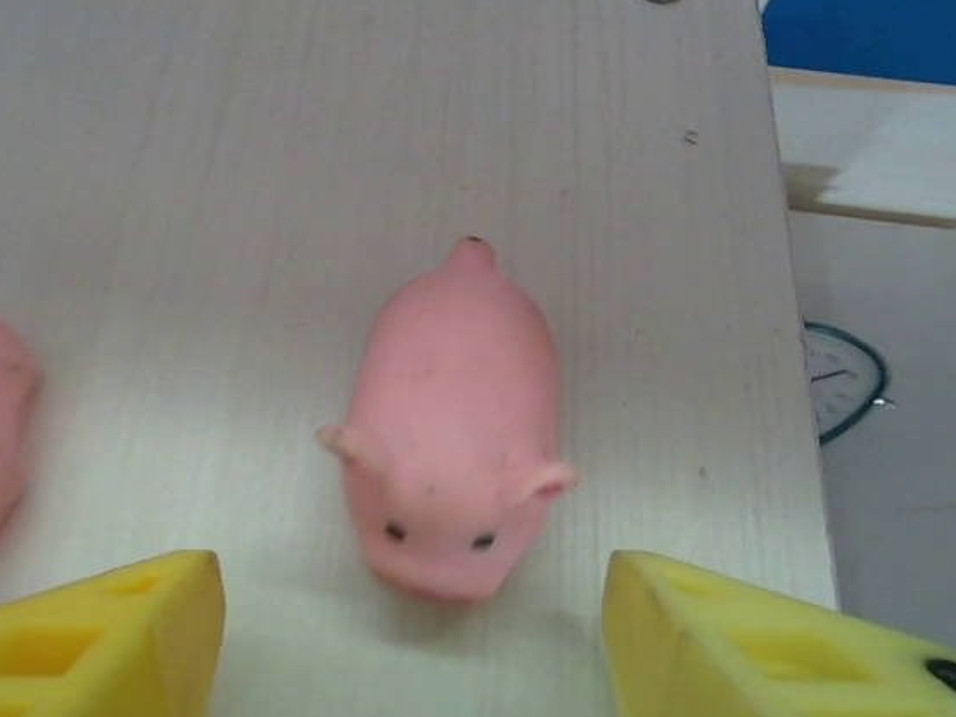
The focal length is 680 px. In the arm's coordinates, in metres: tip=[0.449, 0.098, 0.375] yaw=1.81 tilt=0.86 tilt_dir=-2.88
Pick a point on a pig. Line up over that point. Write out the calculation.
Pig: at (452, 429)
Going straight down, the gripper lands at: (414, 584)
Error right in the picture ≈ 0.005 m
Error up in the picture ≈ 0.017 m
Picture right, in the arm's axes = (cos(yaw), sin(yaw)) = (cos(1.81), sin(1.81)) = (-0.237, 0.972)
Picture up, in the arm's axes = (-sin(yaw), cos(yaw)) = (-0.972, -0.237)
Move = error right × picture right + error up × picture up = 0.005 × (-0.237, 0.972) + 0.017 × (-0.972, -0.237) = (-0.018, 0.001) m
Goal = tip + move = (0.449, 0.098) + (-0.018, 0.001) = (0.431, 0.099) m
Length of the move = √((-0.018)² + 0.001²) = 0.018 m
Lined up before the move (within 0.02 m)? 0.018 < 0.02, so yes
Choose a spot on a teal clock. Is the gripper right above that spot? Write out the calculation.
Teal clock: at (844, 380)
Going straight down, the gripper lands at: (414, 584)
Error right in the picture ≈ 0.255 m
Error up in the picture ≈ 0.131 m
Picture right, in the arm's axes = (cos(yaw), sin(yaw)) = (cos(1.81), sin(1.81)) = (-0.237, 0.972)
Picture up, in the arm's axes = (-sin(yaw), cos(yaw)) = (-0.972, -0.237)
Move = error right × picture right + error up × picture up = 0.255 × (-0.237, 0.972) + 0.131 × (-0.972, -0.237) = (-0.188, 0.217) m
Goal = tip + move = (0.449, 0.098) + (-0.188, 0.217) = (0.261, 0.315) m
Length of the move = √((-0.188)² + 0.217²) = 0.287 m
Lined up (within 0.02 m)? 0.287 ≥ 0.02, so no
